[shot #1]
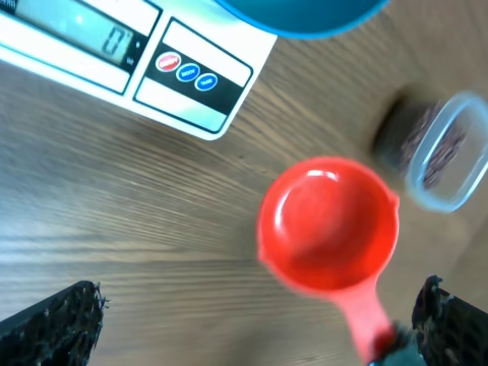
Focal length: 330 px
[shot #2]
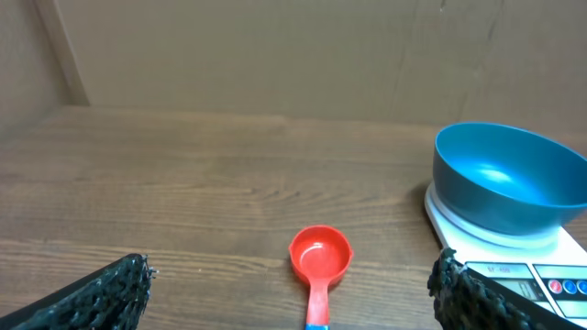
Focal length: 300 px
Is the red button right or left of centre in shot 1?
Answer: Left
